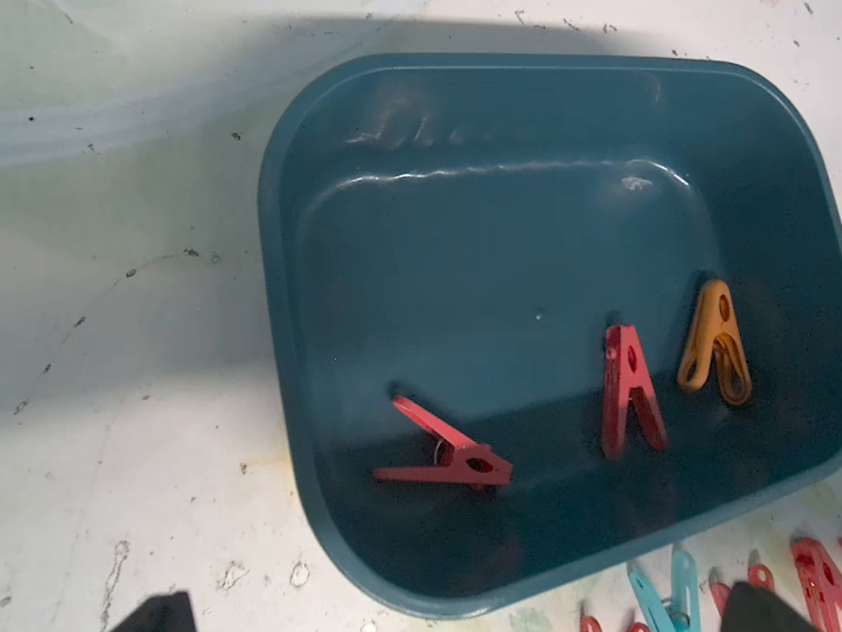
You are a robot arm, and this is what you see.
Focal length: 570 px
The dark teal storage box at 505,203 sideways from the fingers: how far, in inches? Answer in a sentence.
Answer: The left/right displacement of the dark teal storage box at 505,203 relative to the tool tip is 0.9 in right.
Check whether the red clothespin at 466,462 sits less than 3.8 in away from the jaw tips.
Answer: Nope.
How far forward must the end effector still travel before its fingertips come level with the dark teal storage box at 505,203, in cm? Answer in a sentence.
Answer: The gripper's remaining advance to be level with the dark teal storage box at 505,203 is 18.6 cm.
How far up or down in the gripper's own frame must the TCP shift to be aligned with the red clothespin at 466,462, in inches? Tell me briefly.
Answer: The gripper should go 3.0 in down.
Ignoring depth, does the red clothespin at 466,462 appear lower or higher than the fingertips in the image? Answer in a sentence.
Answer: In the image, the red clothespin at 466,462 appears higher than the fingertips.
